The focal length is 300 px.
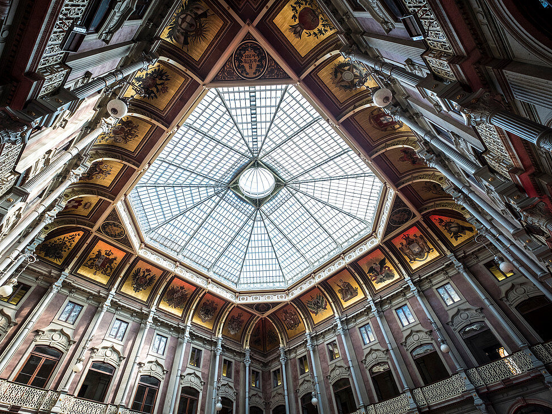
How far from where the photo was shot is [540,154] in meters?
7.98

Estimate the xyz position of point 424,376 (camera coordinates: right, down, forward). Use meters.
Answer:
(8.59, 9.87, 17.71)

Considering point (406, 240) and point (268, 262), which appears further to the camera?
point (268, 262)

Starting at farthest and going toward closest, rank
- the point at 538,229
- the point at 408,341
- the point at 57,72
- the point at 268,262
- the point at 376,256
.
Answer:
the point at 268,262 → the point at 376,256 → the point at 408,341 → the point at 538,229 → the point at 57,72

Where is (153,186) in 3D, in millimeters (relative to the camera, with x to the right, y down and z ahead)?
(-9250, -1568, 22227)

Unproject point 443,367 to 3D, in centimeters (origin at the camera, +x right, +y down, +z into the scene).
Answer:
(946, 911, 1730)

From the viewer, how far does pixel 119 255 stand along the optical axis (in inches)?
851

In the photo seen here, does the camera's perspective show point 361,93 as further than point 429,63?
Yes

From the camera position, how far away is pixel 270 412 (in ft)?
76.6

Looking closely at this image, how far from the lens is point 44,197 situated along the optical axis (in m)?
12.3

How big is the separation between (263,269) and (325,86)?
1831cm

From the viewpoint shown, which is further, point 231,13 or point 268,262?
point 268,262

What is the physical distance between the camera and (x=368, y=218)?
956 inches

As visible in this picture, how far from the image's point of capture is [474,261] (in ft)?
62.1

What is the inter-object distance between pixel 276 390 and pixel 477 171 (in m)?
22.5

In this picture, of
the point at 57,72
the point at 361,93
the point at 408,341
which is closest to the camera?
the point at 57,72

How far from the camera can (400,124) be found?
16321mm

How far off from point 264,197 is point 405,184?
38.9ft

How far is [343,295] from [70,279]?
19773 mm

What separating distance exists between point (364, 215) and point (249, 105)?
12.5m

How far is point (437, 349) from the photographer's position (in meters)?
17.8

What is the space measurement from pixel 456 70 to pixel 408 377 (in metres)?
17.3

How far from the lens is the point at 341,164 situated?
23.0 metres
